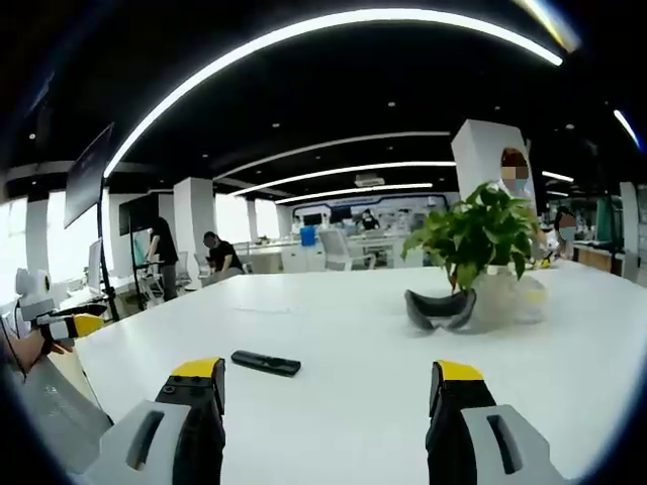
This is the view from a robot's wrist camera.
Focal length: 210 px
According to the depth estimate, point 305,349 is 42 cm from the camera.
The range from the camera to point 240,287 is 100 cm.
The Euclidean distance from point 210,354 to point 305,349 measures 22 cm.
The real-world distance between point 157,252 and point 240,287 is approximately 192 cm.
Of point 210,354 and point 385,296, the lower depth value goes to point 210,354.
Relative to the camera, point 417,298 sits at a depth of 45 cm.
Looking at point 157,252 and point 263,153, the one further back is point 263,153.
